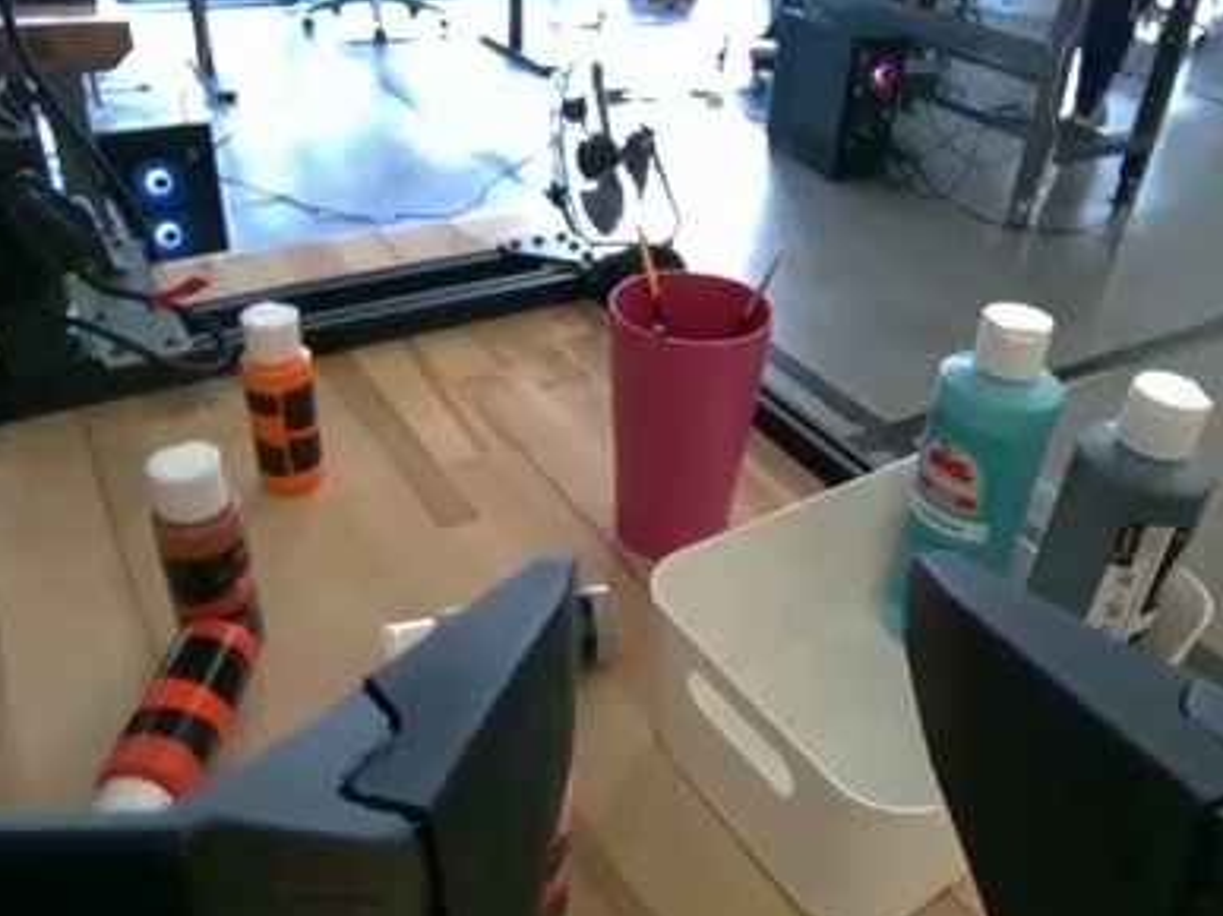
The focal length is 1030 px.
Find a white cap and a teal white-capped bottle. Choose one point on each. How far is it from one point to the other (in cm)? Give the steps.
White cap: at (1161, 421), depth ≈ 35.6 cm
Teal white-capped bottle: at (1000, 396), depth ≈ 40.3 cm
Offset in the image plane ≈ 4.3 cm
Depth offset = 40.3 − 35.6 = 4.7 cm
Straight-line distance = √(offset in the image plane² + depth offset²) = √(4.3² + 4.7²) = 6.4 cm
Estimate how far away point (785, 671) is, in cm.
45.7
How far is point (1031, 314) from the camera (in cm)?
40.9
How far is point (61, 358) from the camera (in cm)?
58.9
